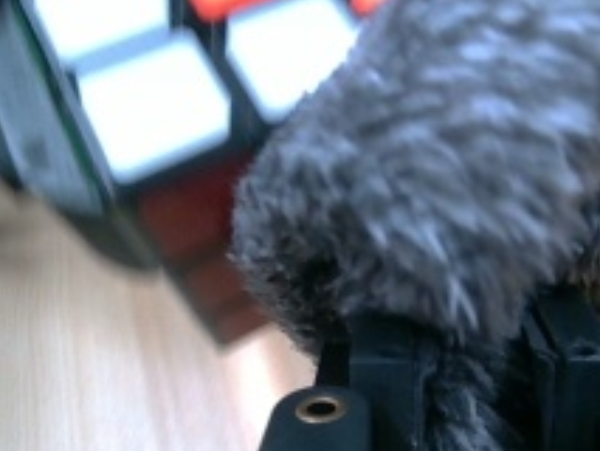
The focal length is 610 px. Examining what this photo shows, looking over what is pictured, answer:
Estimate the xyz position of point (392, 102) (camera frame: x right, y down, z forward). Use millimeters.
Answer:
(12, -15, 77)

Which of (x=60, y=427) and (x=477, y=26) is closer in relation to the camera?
(x=477, y=26)

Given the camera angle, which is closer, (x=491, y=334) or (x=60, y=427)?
(x=491, y=334)

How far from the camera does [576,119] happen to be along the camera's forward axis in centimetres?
7.2

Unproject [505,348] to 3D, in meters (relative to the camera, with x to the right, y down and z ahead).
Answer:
(0.027, 0.016, 0.076)

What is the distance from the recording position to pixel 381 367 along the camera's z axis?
7.1 cm

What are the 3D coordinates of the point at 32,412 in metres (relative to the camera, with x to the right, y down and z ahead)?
(-0.099, 0.072, 0.248)

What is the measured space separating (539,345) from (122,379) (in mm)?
208

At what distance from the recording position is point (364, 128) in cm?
7.7

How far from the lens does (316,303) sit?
3.57 inches

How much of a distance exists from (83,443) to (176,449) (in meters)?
0.035

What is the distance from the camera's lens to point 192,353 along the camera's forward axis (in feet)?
0.829

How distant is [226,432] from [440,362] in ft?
0.531

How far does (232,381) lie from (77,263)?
109 mm

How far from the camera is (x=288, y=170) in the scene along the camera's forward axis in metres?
0.080

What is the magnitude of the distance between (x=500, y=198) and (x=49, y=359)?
0.237 meters

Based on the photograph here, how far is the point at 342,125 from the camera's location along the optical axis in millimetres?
78

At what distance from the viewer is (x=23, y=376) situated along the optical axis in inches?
10.30

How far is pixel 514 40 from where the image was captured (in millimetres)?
75

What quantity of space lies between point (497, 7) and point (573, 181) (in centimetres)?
2.5

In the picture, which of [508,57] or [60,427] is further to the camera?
[60,427]
